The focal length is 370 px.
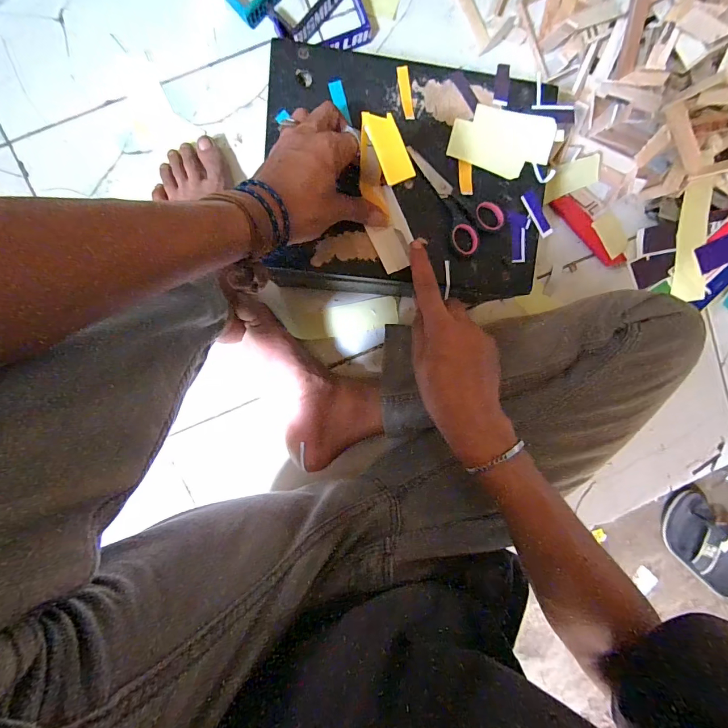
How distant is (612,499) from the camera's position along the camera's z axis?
54.4cm

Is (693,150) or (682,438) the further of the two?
(682,438)

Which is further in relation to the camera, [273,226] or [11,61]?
[11,61]

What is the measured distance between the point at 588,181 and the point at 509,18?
215mm

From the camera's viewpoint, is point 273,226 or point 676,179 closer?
point 273,226

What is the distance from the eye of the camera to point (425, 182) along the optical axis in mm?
352

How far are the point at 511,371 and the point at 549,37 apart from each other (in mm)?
416

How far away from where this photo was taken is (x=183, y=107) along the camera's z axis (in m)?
0.445

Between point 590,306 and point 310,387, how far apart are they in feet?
1.119

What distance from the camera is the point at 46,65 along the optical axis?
1.402 feet

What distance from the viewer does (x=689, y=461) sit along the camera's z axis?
1.909 feet

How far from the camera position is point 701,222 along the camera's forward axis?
19.31 inches

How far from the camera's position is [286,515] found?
329 millimetres

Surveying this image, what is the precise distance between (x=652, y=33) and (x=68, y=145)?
0.684 meters

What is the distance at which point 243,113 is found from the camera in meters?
0.449

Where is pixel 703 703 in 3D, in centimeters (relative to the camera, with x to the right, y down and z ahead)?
(22.1, 22.1, 23.8)

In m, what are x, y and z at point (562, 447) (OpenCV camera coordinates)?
(0.231, 0.097, 0.426)

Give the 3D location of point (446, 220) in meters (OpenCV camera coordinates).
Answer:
(0.080, -0.141, 0.358)

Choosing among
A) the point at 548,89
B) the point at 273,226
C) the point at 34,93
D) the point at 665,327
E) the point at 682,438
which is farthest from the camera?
the point at 682,438

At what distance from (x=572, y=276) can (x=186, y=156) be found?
524 mm

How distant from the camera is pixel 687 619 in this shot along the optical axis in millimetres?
270

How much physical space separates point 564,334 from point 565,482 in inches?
6.78

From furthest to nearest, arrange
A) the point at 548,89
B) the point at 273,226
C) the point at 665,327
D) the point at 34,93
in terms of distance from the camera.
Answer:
the point at 34,93, the point at 665,327, the point at 548,89, the point at 273,226
